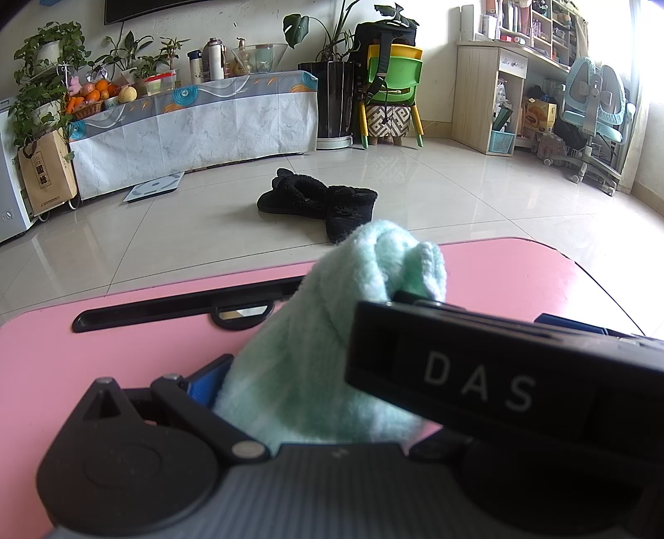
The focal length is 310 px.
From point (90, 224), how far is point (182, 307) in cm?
116.2

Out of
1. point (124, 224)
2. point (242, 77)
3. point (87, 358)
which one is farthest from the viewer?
point (242, 77)

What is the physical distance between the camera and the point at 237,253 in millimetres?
726

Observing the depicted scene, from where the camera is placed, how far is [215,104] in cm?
111.4

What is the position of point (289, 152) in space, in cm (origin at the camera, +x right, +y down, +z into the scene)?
(-24.1, -63.4, 136.1)

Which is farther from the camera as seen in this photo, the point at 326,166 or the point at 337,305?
the point at 326,166

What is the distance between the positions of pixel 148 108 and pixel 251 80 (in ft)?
1.596

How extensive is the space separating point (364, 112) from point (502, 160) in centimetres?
85.4

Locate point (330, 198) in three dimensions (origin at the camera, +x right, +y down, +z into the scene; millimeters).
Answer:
(-25, -230, 793)

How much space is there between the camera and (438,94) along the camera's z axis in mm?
1669

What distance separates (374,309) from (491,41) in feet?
7.079

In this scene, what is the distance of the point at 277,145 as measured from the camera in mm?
1326

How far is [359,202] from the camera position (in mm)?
768

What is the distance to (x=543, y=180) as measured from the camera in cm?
132.3

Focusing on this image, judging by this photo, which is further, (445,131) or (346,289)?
(445,131)

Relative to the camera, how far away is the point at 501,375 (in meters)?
0.053

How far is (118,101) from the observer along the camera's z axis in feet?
3.171
